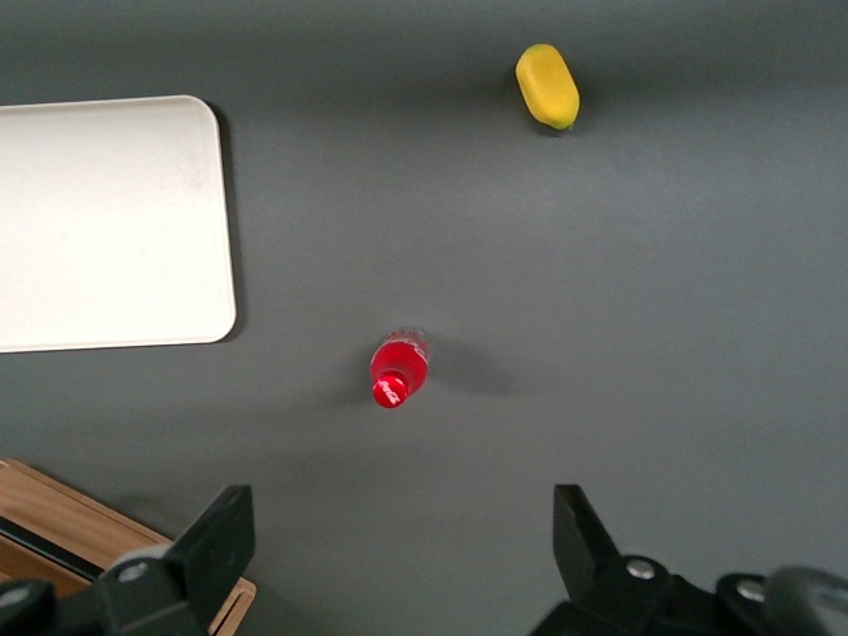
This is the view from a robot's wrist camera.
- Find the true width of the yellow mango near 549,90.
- 5.0 centimetres
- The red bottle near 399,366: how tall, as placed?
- 18.8 centimetres
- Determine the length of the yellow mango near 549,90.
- 8.6 centimetres
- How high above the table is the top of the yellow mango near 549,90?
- 5.0 centimetres
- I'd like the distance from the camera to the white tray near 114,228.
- 57.0 centimetres
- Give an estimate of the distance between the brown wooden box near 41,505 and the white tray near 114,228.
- 32.4 centimetres
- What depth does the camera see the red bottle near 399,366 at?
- 42.9 centimetres
